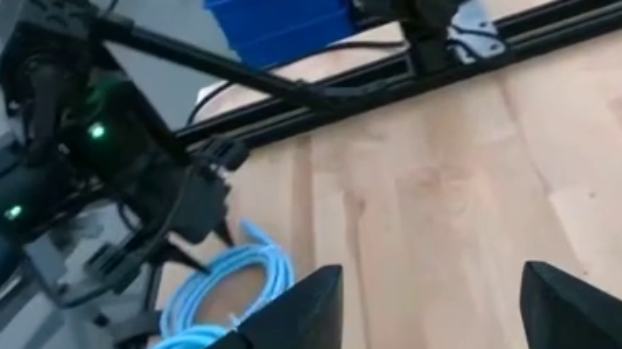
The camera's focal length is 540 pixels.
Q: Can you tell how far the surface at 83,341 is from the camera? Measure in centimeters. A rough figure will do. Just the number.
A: 167
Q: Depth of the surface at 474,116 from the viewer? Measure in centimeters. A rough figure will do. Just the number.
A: 59
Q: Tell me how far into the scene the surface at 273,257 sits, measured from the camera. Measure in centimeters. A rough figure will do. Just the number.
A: 54
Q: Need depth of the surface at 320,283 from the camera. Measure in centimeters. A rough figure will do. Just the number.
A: 9
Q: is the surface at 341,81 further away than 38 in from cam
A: no
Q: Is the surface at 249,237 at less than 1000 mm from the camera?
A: yes
